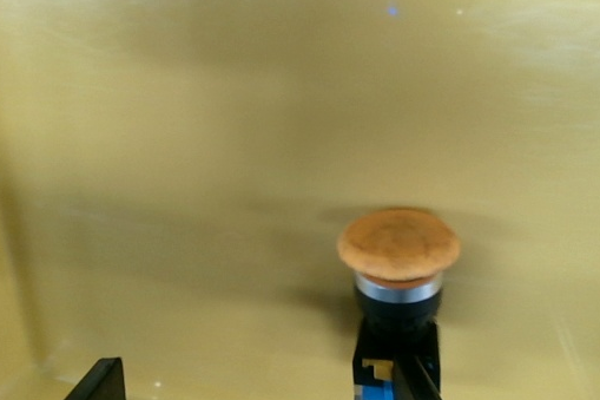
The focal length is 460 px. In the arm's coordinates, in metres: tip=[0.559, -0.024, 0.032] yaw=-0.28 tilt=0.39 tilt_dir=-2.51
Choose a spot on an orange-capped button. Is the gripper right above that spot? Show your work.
Orange-capped button: at (397, 267)
Spot straight below the gripper: (282, 306)
Error right in the image ≈ 0.044 m
Error up in the image ≈ 0.047 m
Image right, in the arm's axes = (cos(yaw), sin(yaw)) = (cos(-0.28), sin(-0.28)) = (0.961, -0.276)
Image up, in the arm's axes = (-sin(yaw), cos(yaw)) = (0.276, 0.961)
Move = error right × image right + error up × image up = 0.044 × (0.961, -0.276) + 0.047 × (0.276, 0.961) = (0.055, 0.033) m
New position = tip + move = (0.559, -0.024) + (0.055, 0.033) = (0.614, 0.009) m
Length of the move = √(0.055² + 0.033²) = 0.064 m
Lined up (within 0.02 m)? 0.064 ≥ 0.02, so no
